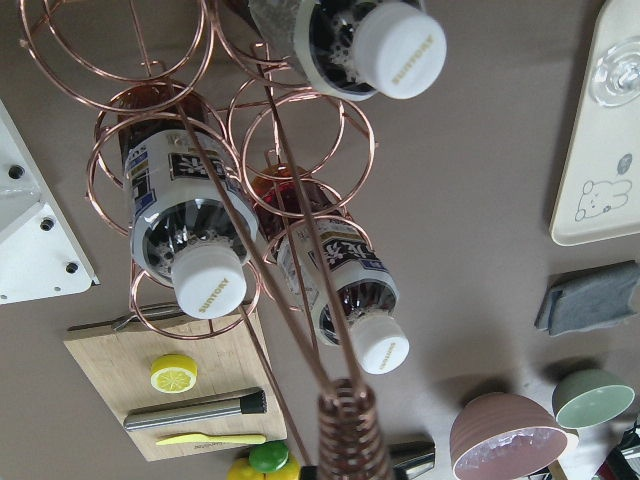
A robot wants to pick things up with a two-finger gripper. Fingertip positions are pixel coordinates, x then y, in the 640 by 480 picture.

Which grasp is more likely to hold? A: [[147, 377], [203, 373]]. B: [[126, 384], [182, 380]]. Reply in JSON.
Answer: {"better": "A", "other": "finger_hits_object"}

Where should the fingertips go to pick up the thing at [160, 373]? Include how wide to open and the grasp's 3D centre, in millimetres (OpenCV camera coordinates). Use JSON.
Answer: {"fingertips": [[143, 368], [204, 371]], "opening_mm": 79, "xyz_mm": [-197, 171, 626]}

